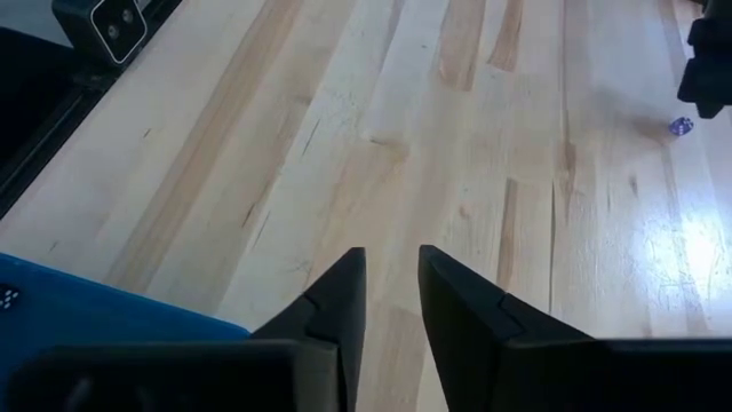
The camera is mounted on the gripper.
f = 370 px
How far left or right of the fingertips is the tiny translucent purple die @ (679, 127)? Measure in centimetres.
Roughly 32.2cm to the right.
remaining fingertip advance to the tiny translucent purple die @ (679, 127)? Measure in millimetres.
Approx. 296mm.
